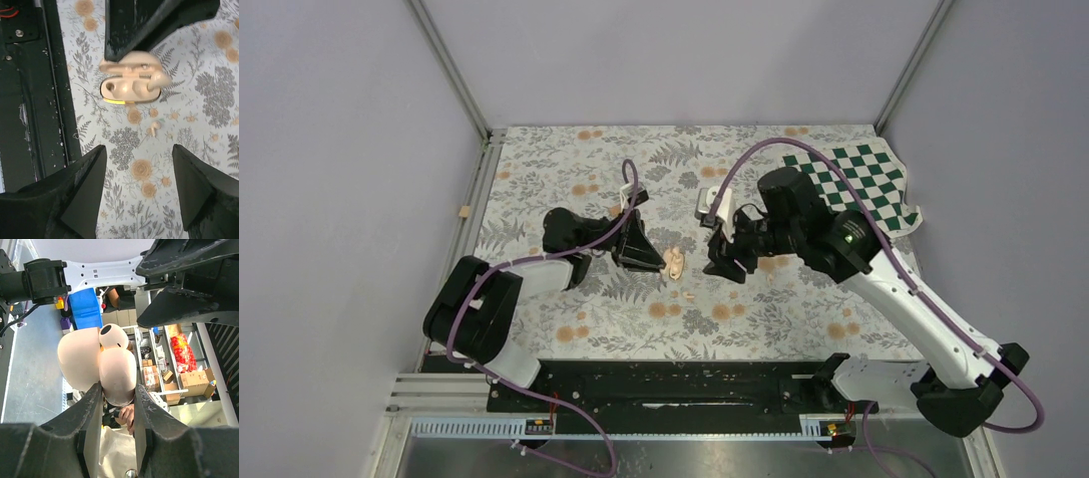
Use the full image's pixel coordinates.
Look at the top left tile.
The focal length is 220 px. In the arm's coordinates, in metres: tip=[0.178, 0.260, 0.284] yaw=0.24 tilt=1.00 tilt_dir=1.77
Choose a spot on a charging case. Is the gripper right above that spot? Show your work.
Charging case: at (131, 82)
Going straight down, the gripper lands at: (133, 148)
Offset right in the image ≈ -0.005 m
Offset up in the image ≈ 0.055 m
Image right, in the arm's axes = (cos(yaw), sin(yaw)) = (cos(0.24), sin(0.24)) = (0.971, 0.238)
Image up, in the arm's axes = (-sin(yaw), cos(yaw)) = (-0.238, 0.971)
Move = offset right × image right + offset up × image up = -0.005 × (0.971, 0.238) + 0.055 × (-0.238, 0.971) = (-0.018, 0.052) m
New position = tip + move = (0.178, 0.260) + (-0.018, 0.052) = (0.160, 0.312) m
Distance to move = √((-0.018)² + 0.052²) = 0.055 m
Lined up (within 0.02 m)? 0.055 ≥ 0.02, so no
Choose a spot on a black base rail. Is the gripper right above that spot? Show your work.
Black base rail: at (27, 99)
Going straight down, the gripper lands at: (133, 148)
Offset right in the image ≈ -0.210 m
Offset up in the image ≈ 0.096 m
Image right, in the arm's axes = (cos(yaw), sin(yaw)) = (cos(0.24), sin(0.24)) = (0.971, 0.238)
Image up, in the arm's axes = (-sin(yaw), cos(yaw)) = (-0.238, 0.971)
Move = offset right × image right + offset up × image up = -0.210 × (0.971, 0.238) + 0.096 × (-0.238, 0.971) = (-0.227, 0.043) m
New position = tip + move = (0.178, 0.260) + (-0.227, 0.043) = (-0.049, 0.303) m
Distance to move = √((-0.227)² + 0.043²) = 0.231 m
Lined up (within 0.02 m)? 0.231 ≥ 0.02, so no
